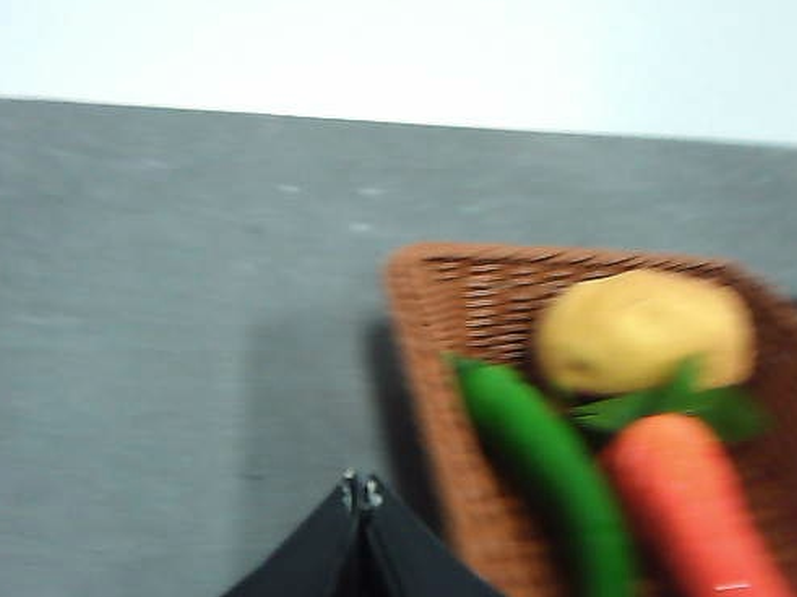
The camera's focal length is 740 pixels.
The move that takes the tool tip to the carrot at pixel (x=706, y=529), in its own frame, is 4.6 in right, 2.9 in down and 3.9 in forward.
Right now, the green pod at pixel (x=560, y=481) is 6.0 in from the gripper tips.
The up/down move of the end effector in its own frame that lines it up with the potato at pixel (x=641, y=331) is 1.2 in down.
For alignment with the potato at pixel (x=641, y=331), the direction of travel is right.
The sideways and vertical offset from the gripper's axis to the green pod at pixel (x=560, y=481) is 2.8 in right and 2.6 in down.
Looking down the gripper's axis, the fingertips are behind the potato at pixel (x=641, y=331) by 7.3 in.
